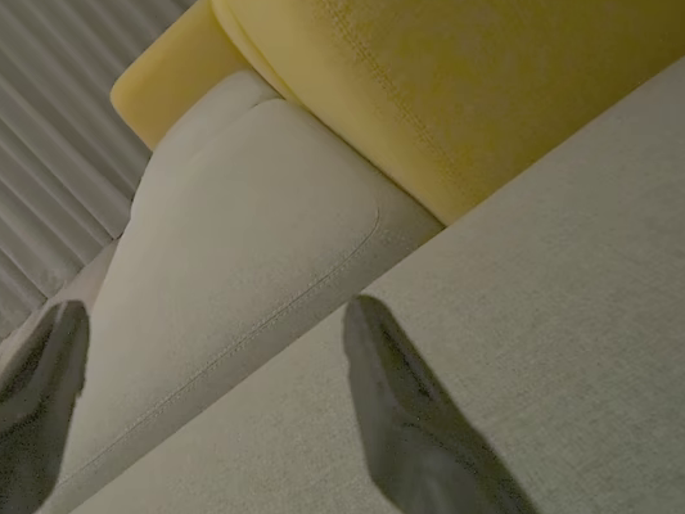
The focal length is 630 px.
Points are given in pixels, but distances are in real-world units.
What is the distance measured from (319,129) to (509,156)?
2.008 ft

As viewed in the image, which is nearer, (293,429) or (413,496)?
(413,496)

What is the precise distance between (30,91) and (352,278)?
3494 millimetres

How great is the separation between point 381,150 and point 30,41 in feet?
11.215

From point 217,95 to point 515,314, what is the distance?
2.279 meters

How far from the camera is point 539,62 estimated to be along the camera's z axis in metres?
0.543

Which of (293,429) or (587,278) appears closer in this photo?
(587,278)

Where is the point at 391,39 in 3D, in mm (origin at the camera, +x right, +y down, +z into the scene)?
(37, -173, 524)

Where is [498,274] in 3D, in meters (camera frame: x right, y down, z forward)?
(0.084, 0.010, 0.378)

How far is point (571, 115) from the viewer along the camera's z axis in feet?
1.846

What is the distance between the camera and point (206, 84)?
2.770 metres

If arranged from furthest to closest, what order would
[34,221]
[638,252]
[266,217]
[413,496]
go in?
1. [34,221]
2. [266,217]
3. [638,252]
4. [413,496]

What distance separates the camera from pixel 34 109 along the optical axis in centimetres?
347.9

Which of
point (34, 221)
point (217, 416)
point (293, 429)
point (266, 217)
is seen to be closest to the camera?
point (293, 429)

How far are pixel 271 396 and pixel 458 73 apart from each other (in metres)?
0.300

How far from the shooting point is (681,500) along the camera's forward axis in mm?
222

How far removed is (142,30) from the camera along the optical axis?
347.9 cm

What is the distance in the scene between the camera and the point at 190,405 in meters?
0.638

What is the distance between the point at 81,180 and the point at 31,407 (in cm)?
394.2

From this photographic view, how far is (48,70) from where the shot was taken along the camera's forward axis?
342.7 cm

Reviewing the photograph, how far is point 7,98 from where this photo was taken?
3426 mm

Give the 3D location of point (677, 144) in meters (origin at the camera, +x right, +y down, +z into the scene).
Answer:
(0.174, -0.059, 0.376)
